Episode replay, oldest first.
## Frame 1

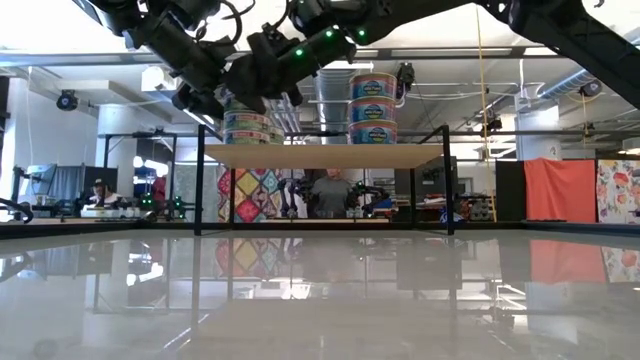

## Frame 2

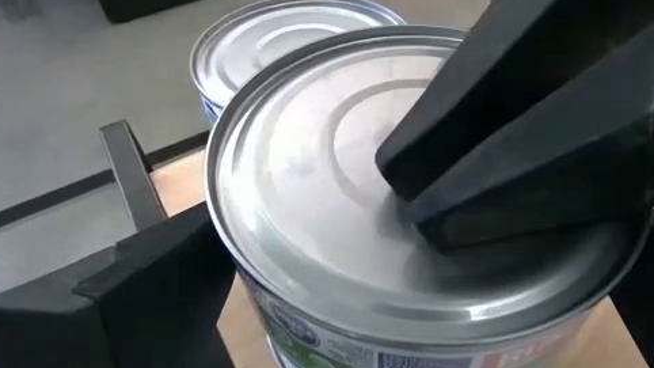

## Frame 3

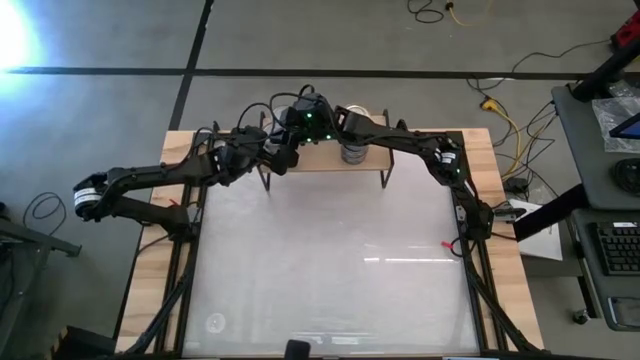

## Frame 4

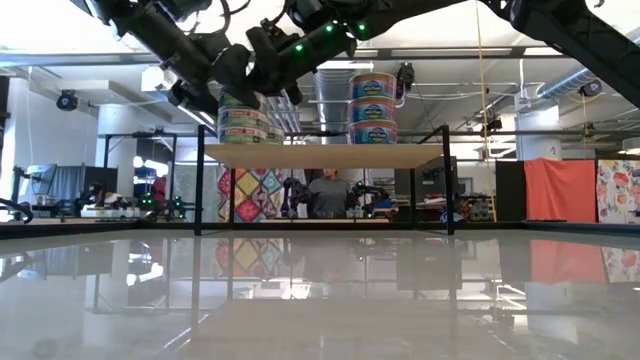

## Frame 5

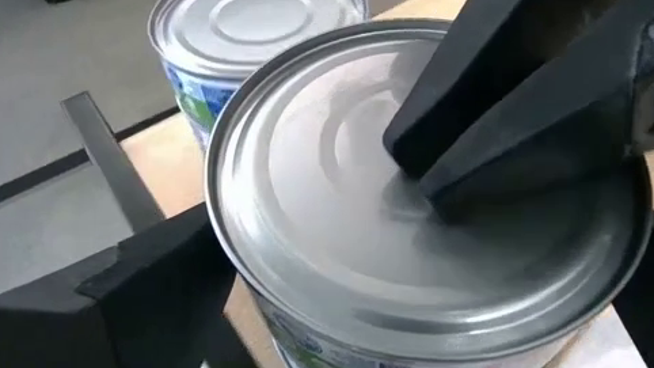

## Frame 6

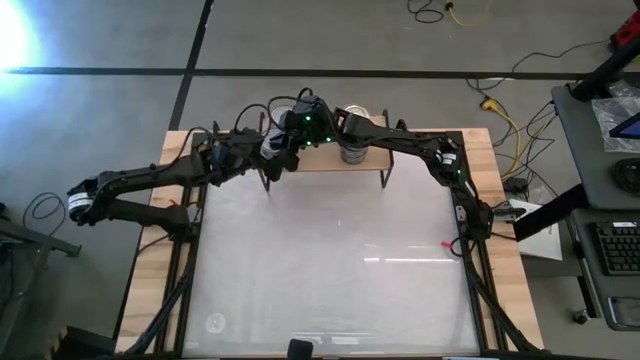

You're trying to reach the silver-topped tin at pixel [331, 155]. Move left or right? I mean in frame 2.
I'm going with left.
